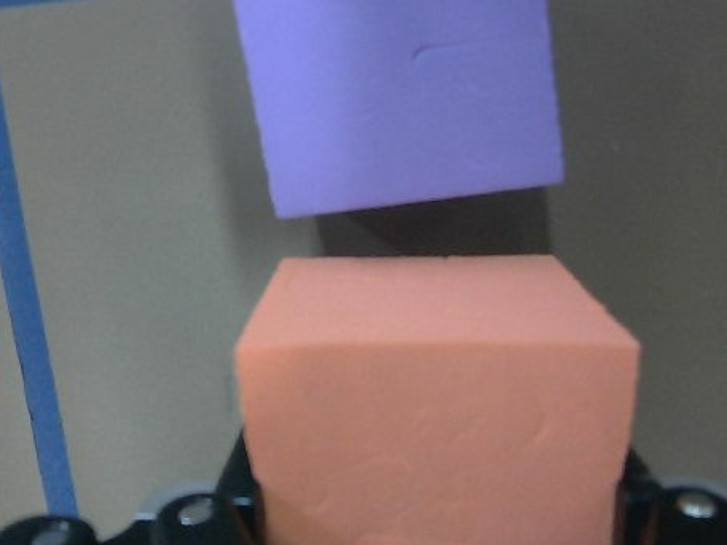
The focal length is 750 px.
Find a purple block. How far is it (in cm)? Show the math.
Position in the image: (396, 42)
Edge pixels: (248, 68), (549, 31)
Size in the image = sqrt((549 - 248)^2 + (68 - 31)^2) = 303 px
Real size: about 5.9 cm
Distance = focal length * real size / size in the image = 750 * 5.9 / 303 = 14.6 cm
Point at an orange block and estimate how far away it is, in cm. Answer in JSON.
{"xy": [439, 434], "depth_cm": 11.8}
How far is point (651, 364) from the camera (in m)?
0.222
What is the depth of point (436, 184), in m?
0.151
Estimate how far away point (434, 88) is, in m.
0.147
